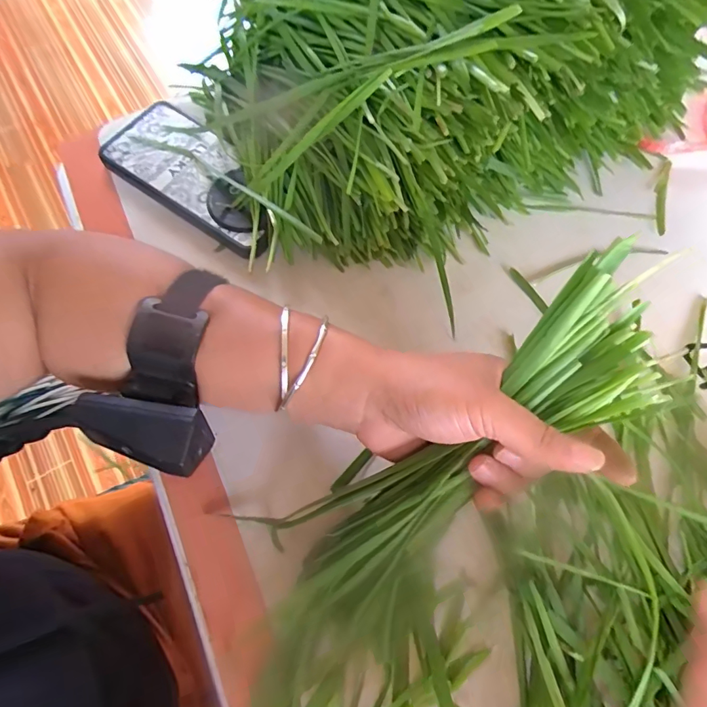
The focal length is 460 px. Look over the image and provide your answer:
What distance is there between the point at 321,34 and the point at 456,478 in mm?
296

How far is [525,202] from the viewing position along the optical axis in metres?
0.362

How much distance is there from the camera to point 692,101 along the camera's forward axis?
0.403 m

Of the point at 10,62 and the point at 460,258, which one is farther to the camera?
the point at 10,62

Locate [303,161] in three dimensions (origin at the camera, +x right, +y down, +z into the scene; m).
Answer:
(-0.037, -0.140, 0.332)

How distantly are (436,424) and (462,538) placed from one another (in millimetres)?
96

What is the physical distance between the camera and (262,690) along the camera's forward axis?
0.239 metres

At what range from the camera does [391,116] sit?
28.9cm

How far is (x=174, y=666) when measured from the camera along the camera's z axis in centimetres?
39.2

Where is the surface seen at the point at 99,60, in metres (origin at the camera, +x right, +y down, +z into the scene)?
(-0.746, -0.862, 1.339)

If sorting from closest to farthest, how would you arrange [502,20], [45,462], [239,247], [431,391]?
[431,391] < [502,20] < [239,247] < [45,462]

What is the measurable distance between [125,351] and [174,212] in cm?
14.9

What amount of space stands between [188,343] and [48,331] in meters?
0.079

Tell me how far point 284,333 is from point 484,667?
0.689 ft

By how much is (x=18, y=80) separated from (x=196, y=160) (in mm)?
1477

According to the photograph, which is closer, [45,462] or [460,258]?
[460,258]

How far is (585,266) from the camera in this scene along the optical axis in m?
0.213

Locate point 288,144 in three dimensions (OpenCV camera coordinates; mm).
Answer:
(-45, -143, 313)

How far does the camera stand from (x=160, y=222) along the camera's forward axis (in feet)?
1.162

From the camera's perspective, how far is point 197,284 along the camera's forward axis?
25.6 cm

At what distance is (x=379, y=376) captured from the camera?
22.9 cm

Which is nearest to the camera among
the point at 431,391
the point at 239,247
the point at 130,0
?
the point at 431,391

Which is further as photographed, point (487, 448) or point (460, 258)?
point (460, 258)
